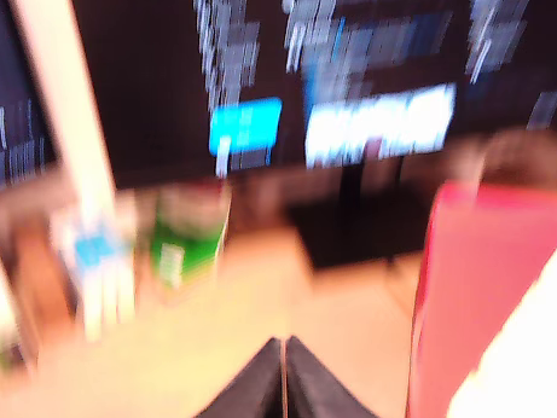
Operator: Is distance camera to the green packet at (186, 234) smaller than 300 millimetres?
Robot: No
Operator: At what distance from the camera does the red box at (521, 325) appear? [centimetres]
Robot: 34.1 centimetres
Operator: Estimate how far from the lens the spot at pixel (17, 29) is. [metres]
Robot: 0.473 metres
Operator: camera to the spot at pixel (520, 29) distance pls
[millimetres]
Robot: 530 millimetres
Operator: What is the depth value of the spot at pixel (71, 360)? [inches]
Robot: 19.3 inches
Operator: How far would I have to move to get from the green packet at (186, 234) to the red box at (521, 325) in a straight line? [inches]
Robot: 14.9 inches
